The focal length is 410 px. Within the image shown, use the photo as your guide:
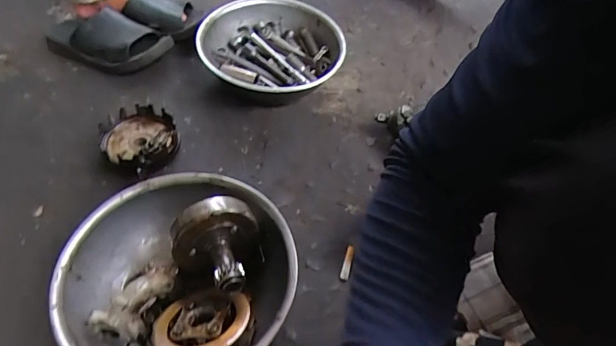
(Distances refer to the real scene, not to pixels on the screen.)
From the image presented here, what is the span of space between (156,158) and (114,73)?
10.36 inches

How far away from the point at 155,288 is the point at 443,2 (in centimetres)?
90.0

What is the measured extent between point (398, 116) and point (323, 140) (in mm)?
128

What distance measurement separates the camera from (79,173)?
1.965 feet

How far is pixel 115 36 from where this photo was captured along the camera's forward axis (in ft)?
2.547

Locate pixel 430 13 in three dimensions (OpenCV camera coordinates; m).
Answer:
(0.289, -0.377, 0.965)

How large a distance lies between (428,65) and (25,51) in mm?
804

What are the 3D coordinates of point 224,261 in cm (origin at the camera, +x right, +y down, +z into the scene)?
(-9.5, 10.0, 46.2)

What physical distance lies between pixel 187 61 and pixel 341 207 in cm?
43.1

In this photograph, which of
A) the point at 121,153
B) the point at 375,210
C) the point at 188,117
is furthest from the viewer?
the point at 188,117

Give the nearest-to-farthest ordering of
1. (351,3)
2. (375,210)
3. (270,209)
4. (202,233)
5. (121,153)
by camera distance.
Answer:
(375,210) → (202,233) → (270,209) → (121,153) → (351,3)

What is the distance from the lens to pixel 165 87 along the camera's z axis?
74.0 cm

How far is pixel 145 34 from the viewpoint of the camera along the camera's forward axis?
0.765 metres

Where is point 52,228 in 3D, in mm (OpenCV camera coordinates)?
(-368, 81, 580)

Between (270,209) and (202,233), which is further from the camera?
(270,209)

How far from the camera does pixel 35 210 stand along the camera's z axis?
1.903ft

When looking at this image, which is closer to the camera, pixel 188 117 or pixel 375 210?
pixel 375 210

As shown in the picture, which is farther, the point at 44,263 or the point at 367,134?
the point at 367,134

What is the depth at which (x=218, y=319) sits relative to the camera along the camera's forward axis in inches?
17.72

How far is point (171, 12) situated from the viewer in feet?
2.657

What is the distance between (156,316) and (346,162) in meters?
0.358

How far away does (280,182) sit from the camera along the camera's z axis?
2.109 feet

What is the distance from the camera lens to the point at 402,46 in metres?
0.900
